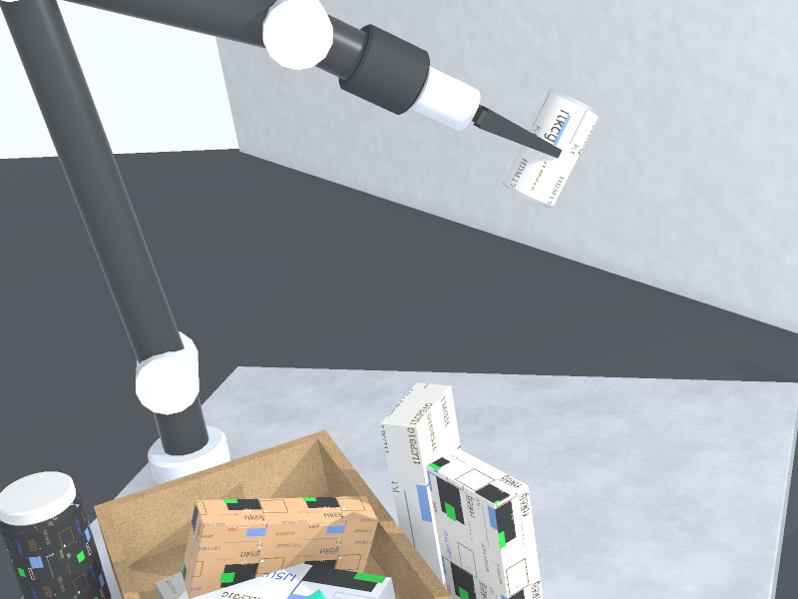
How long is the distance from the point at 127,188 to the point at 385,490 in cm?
467.8

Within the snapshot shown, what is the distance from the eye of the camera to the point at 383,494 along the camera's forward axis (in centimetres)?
139.6

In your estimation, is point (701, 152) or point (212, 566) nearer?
point (212, 566)

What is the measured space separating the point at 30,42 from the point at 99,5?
7.9 cm

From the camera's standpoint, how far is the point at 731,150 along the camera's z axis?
351.7cm

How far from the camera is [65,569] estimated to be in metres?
1.218

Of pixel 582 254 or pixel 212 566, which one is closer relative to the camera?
pixel 212 566

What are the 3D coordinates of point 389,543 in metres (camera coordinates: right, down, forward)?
(-0.009, 0.232, 1.198)

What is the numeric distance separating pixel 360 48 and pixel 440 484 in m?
0.477

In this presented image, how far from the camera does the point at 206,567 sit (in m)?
1.148

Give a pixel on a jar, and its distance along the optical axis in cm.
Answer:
[50, 539], 120.1 cm

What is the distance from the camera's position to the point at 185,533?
1.357 meters

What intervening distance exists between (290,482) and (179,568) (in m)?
0.152

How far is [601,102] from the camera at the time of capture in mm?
3882

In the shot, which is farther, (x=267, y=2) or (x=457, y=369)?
(x=457, y=369)

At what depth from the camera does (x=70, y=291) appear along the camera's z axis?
15.582ft

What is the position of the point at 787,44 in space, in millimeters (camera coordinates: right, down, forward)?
(996, -654, 3232)

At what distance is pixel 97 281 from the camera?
480.2 cm
